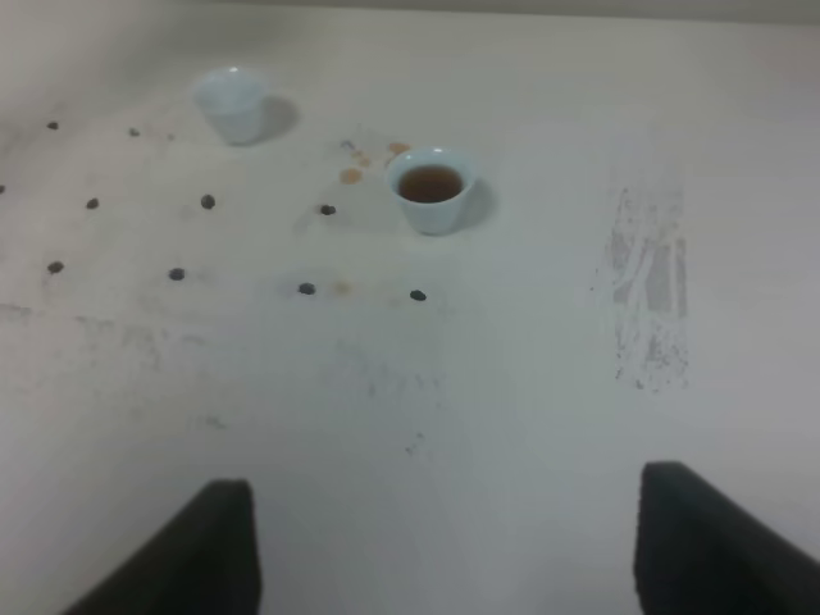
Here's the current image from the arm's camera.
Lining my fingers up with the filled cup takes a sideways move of 2.3 cm right.
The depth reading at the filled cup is 52.0 cm.
